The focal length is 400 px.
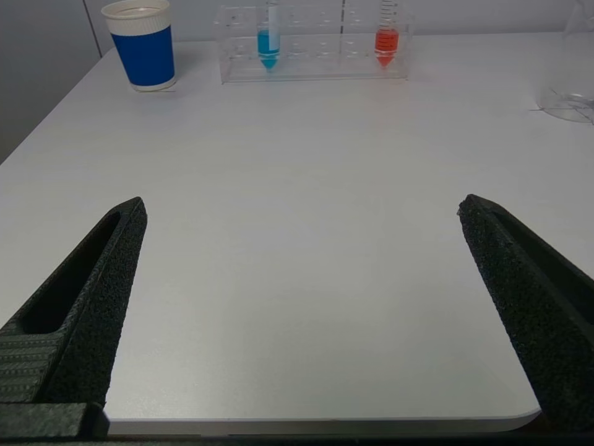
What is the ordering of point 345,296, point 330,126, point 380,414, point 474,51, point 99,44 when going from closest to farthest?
point 380,414 → point 345,296 → point 330,126 → point 474,51 → point 99,44

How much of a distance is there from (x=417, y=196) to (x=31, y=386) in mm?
315

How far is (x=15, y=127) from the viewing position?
0.763 m

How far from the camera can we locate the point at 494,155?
38.5 centimetres

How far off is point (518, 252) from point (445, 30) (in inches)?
26.19

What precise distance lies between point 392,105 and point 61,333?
44.9 centimetres

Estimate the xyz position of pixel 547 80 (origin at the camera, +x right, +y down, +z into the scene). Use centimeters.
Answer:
(29.5, -16.7, 48.1)

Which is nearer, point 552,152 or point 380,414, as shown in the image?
point 380,414

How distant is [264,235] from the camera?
0.994 ft

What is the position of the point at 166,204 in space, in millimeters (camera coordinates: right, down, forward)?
(-110, -15, 329)

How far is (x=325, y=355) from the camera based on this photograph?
0.754 ft

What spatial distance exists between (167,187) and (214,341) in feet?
0.538

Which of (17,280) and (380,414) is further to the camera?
(17,280)

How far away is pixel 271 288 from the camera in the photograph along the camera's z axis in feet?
0.871

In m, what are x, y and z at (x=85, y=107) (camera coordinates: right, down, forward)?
(-0.255, -0.139, 0.465)

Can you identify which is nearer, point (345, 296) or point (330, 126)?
point (345, 296)

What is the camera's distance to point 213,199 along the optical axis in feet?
1.100

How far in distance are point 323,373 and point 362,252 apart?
3.84 inches

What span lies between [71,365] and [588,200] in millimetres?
386

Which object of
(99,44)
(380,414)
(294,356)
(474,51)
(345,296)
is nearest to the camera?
(380,414)

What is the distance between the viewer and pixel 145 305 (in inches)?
10.01

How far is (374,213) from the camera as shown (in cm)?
32.2

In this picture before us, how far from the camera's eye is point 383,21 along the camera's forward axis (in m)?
0.623
